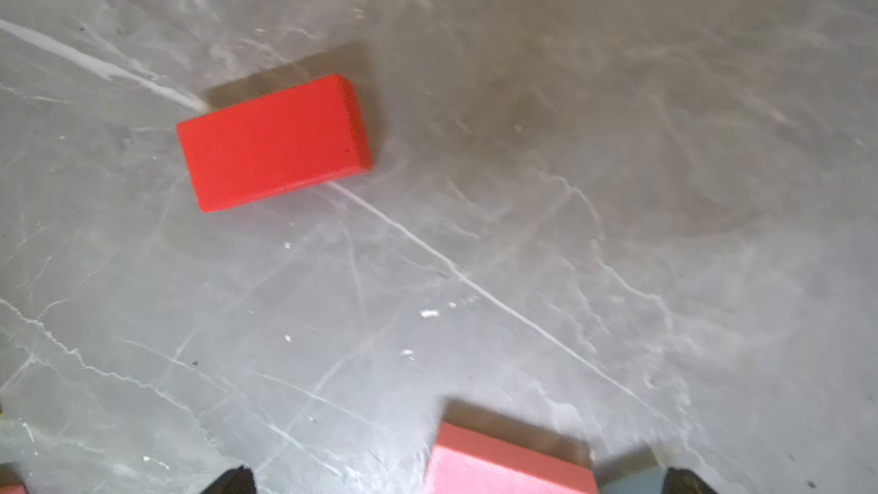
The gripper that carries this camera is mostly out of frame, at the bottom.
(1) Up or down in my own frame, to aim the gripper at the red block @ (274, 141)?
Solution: The gripper should go up.
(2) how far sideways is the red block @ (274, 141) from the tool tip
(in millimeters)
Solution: 60 mm left or so.
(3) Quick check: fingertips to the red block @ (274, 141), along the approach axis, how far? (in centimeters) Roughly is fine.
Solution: 8 cm ahead.
